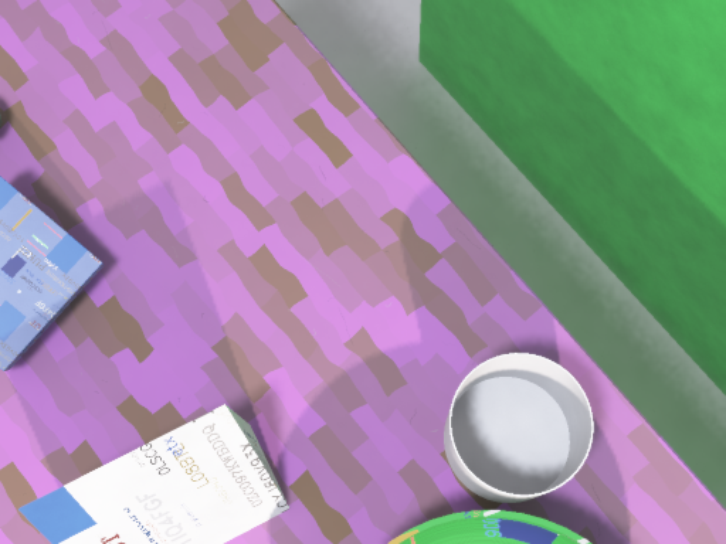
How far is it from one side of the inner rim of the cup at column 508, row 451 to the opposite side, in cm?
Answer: 8.8
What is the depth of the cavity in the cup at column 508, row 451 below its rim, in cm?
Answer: 8.6
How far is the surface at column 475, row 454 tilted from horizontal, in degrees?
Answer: 0
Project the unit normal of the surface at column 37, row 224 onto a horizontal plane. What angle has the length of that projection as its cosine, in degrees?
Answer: 71
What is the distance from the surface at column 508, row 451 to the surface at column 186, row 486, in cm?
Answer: 22.6
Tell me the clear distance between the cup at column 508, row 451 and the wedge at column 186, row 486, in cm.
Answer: 11.7
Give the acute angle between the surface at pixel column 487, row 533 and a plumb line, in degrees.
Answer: 32
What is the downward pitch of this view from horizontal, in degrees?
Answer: 74
